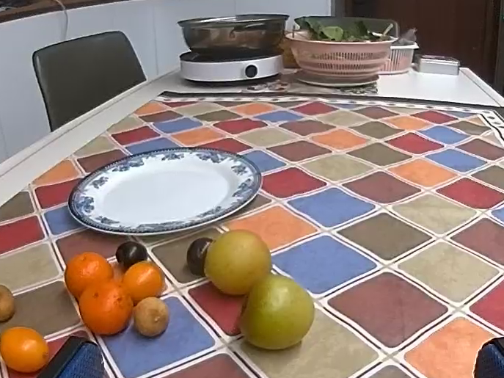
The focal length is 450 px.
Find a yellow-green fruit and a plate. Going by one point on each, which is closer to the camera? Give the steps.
Yellow-green fruit: at (280, 311), depth ≈ 26.6 cm
Plate: at (170, 189), depth ≈ 50.3 cm
Compare the depths: 26.6 < 50.3
Closer: yellow-green fruit
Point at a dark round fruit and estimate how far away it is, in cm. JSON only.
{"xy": [129, 252], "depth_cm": 35.5}
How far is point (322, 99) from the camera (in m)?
0.863
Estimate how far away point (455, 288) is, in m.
0.339
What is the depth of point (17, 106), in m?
1.186
